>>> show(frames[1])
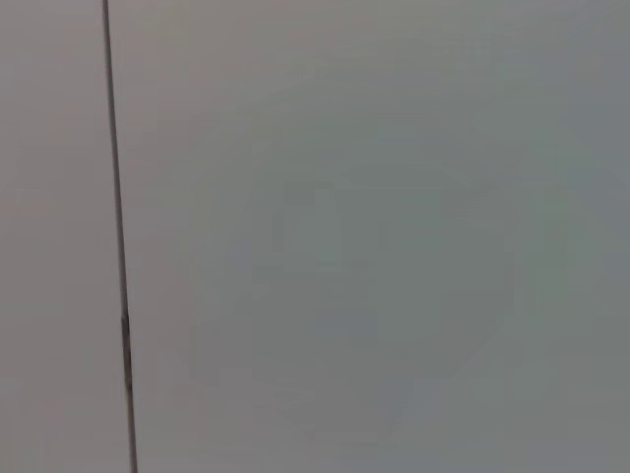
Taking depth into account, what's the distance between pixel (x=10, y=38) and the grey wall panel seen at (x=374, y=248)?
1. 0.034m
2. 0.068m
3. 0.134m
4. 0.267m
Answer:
4. 0.267m
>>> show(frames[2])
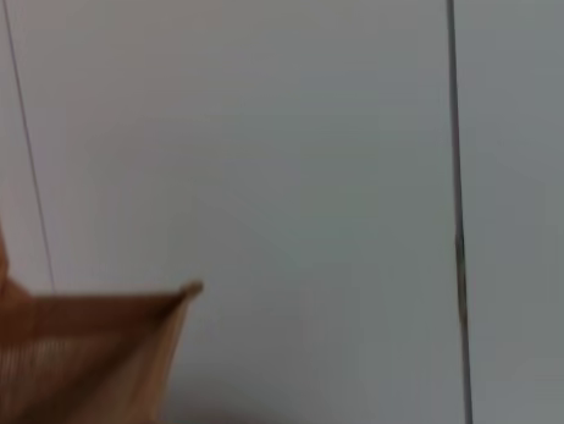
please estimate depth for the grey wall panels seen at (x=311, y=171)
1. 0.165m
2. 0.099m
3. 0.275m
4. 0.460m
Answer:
4. 0.460m
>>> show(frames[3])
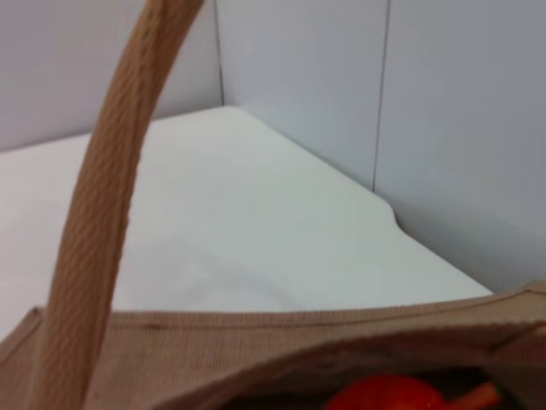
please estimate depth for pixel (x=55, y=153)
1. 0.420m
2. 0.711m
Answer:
2. 0.711m
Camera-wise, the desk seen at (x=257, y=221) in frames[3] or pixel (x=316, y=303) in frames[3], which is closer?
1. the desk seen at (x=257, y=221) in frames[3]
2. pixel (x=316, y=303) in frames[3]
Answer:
2. pixel (x=316, y=303) in frames[3]
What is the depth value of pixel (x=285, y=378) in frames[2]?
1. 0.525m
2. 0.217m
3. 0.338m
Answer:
1. 0.525m
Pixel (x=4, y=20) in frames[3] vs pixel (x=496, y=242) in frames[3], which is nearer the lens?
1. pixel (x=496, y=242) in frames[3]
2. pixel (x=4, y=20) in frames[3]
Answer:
1. pixel (x=496, y=242) in frames[3]
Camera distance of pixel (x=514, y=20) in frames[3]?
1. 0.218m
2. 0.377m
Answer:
2. 0.377m
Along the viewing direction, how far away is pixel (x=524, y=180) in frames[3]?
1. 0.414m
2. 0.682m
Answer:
1. 0.414m
